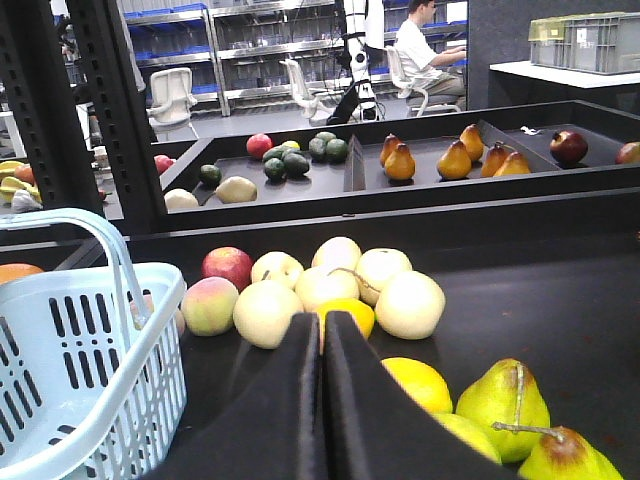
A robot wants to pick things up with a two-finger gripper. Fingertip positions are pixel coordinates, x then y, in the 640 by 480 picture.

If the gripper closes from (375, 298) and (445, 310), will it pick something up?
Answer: Yes

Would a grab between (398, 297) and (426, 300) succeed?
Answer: No

